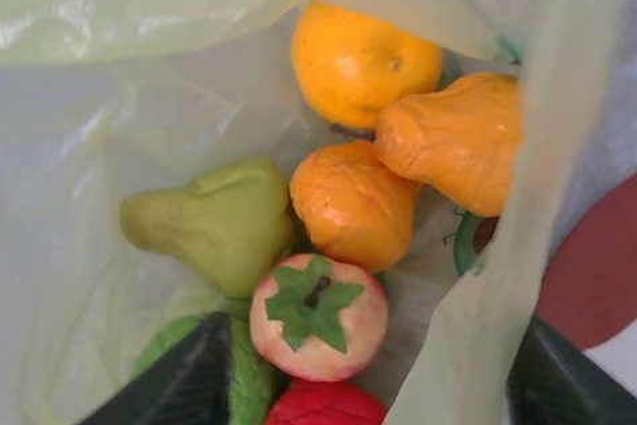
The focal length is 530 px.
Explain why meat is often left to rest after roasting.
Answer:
Resting lets the juices settle back through the meat so that less is lost when it is cut.
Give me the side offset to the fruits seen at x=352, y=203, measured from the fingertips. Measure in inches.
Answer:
left by 0.3 in
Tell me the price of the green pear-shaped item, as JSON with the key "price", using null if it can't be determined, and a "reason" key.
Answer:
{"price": null, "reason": "The photo can't show what the item cost."}
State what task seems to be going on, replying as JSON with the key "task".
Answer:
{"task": "handling fruit-like items in a plastic bag with a gripper, either picking them out or putting them in"}
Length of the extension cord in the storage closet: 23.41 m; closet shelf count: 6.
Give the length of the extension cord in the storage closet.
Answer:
The extension cord in the storage closet is 23.41 m long.
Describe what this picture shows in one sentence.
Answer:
A gripper's blurry dark fingers are seen at the bottom edge over a translucent pale yellow-green plastic bag holding several orange, green and red fruit-like items.
